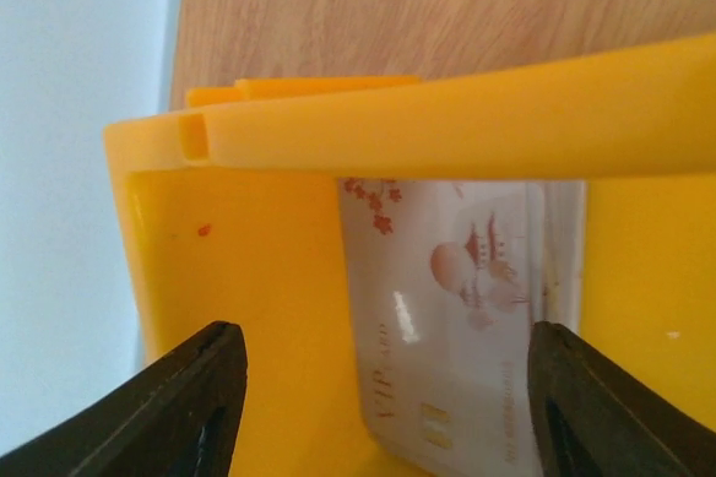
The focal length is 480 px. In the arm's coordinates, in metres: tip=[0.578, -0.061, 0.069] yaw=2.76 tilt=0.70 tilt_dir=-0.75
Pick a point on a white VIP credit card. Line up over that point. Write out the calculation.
White VIP credit card: at (456, 263)
Going straight down, the gripper lands at: (451, 304)
Error right in the picture ≈ 0.001 m
Error up in the picture ≈ 0.010 m
Picture right, in the arm's axes = (cos(yaw), sin(yaw)) = (cos(2.76), sin(2.76)) = (-0.928, 0.372)
Picture up, in the arm's axes = (-sin(yaw), cos(yaw)) = (-0.372, -0.928)
Move = error right * picture right + error up * picture up = 0.001 * (-0.928, 0.372) + 0.010 * (-0.372, -0.928) = (-0.005, -0.009) m
New position = tip + move = (0.578, -0.061) + (-0.005, -0.009) = (0.573, -0.070) m
Distance to move = sqrt((-0.005)^2 + (-0.009)^2) = 0.010 m
Already lined up (within 0.02 m)? 0.010 < 0.02, so yes
